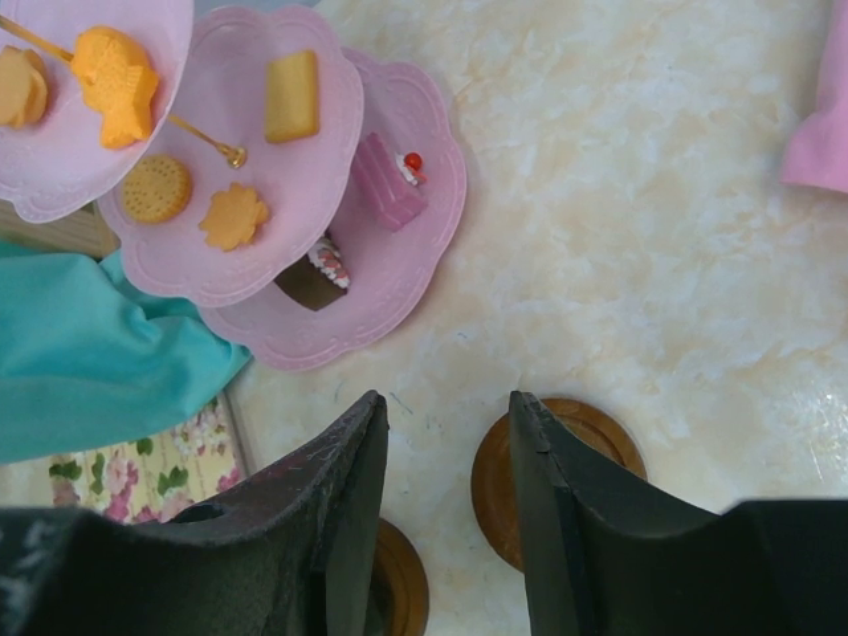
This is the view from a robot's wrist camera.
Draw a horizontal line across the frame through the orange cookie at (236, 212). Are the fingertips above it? no
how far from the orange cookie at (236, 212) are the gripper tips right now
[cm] ~25.4 centimeters
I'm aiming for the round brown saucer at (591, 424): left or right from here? right
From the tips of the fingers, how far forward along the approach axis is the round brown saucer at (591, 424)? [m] ~0.095 meters
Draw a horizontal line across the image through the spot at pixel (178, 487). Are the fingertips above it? yes
